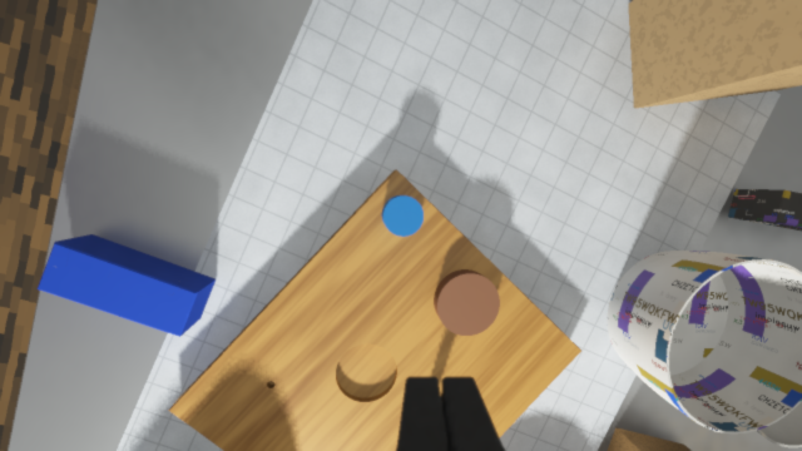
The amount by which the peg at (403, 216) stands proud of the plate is 12 mm.
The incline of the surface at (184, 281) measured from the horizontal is 89°.
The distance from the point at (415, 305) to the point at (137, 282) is 150 mm.
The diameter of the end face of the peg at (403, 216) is 23 mm.
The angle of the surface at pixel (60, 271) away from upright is 90°.
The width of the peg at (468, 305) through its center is 38 mm.
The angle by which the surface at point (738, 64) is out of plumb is 0°.
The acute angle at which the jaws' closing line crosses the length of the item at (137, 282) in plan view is 23°.
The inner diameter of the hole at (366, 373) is 37 mm.
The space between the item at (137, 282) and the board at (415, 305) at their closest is 23 mm.
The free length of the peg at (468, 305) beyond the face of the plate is 11 mm.
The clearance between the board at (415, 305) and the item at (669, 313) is 26 mm.
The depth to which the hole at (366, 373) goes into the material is 5 mm.
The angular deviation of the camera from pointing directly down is 9°.
